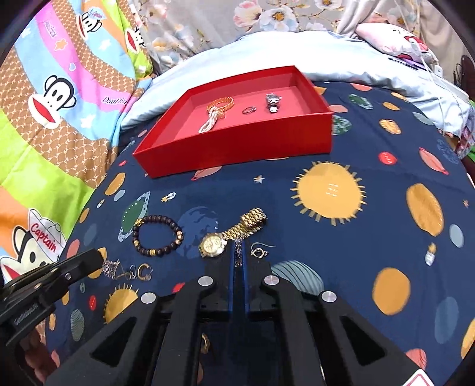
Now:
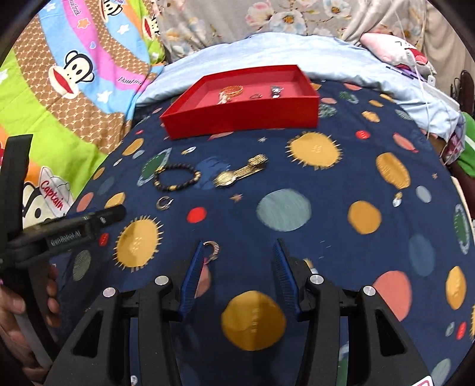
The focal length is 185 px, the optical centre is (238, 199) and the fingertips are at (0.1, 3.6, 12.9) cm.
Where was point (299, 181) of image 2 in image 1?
[311, 246]
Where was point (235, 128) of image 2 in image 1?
[226, 160]
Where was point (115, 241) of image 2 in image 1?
[103, 309]
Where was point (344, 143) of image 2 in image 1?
[366, 176]
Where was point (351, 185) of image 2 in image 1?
[378, 244]
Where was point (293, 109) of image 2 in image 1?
[298, 132]
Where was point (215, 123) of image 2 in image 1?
[200, 156]
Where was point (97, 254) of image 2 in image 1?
[88, 319]
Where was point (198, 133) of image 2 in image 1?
[181, 169]
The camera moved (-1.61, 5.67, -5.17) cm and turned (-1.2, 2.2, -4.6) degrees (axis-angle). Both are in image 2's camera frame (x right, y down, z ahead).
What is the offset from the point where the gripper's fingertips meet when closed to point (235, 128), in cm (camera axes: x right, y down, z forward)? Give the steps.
In image 1: (226, 160)
Lens distortion: too large to triangulate
Depth ≈ 25.7 cm
Right of the camera ≈ -0.5 cm
Down from the camera ≈ -10.6 cm
From the fingertips = (right, down, depth) − fingertips = (-0.5, -10.6, 25.7) − (0.1, 3.6, 12.9) = (-0.6, -14.2, 12.8) cm
Between the fingers? no
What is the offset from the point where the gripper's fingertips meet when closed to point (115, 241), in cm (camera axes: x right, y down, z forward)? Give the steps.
In image 1: (103, 309)
Lens distortion: too large to triangulate
Depth ≈ 18.5 cm
Right of the camera ≈ -15.1 cm
Down from the camera ≈ 5.1 cm
From the fingertips = (right, down, depth) − fingertips = (-15.1, 5.1, 18.5) − (0.1, 3.6, 12.9) = (-15.2, 1.5, 5.6) cm
Between the fingers? no
